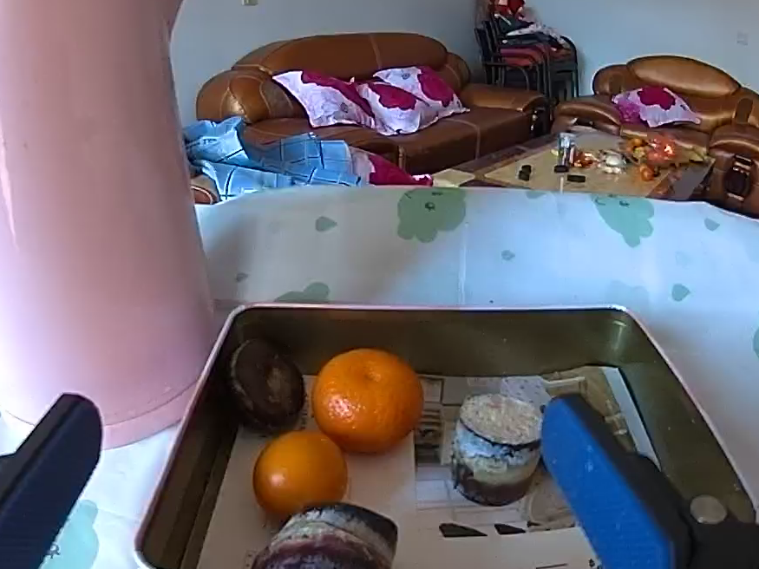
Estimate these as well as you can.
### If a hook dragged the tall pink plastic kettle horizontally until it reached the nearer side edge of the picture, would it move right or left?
Left.

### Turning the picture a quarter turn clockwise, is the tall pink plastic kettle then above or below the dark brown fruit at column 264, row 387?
Above.

